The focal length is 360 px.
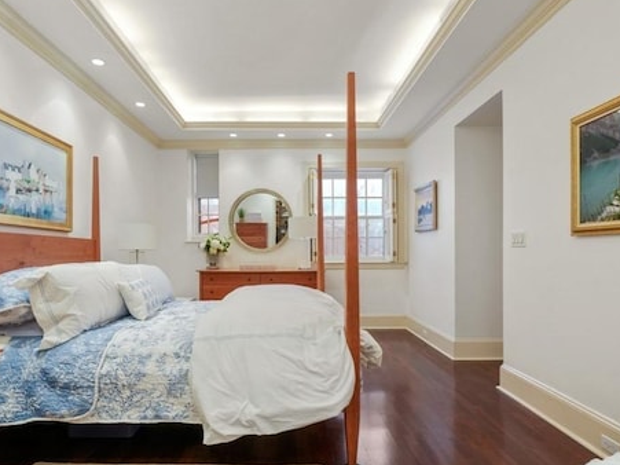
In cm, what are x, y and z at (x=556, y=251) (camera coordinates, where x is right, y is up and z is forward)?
(154, -13, 241)

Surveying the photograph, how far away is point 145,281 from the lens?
2479mm

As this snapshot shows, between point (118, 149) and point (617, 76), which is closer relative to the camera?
point (617, 76)

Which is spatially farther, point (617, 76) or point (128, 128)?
point (128, 128)

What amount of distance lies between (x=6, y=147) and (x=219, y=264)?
115 inches

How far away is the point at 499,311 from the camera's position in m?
3.76

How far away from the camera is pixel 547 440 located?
6.93 feet

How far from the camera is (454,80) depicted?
3472mm

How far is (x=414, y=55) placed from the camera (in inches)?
136

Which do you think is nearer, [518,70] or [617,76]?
[617,76]

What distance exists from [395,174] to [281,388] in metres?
4.06

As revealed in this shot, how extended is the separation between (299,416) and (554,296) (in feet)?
6.04

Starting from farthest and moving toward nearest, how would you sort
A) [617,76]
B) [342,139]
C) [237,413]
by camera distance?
1. [342,139]
2. [617,76]
3. [237,413]

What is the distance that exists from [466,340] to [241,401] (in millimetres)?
2856

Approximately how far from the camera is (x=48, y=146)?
257 centimetres

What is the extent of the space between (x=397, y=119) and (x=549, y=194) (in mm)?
2230

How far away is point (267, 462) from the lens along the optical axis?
5.94ft

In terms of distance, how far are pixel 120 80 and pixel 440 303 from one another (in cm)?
388

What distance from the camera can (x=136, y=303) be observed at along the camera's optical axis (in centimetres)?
221

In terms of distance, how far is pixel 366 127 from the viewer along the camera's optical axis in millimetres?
4678

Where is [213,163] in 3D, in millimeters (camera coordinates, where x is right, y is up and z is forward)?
(-1378, 964, 5067)

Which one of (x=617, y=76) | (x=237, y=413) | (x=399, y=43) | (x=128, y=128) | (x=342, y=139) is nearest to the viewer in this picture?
(x=237, y=413)

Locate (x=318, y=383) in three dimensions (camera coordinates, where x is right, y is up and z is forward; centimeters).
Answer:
(3, -69, 162)
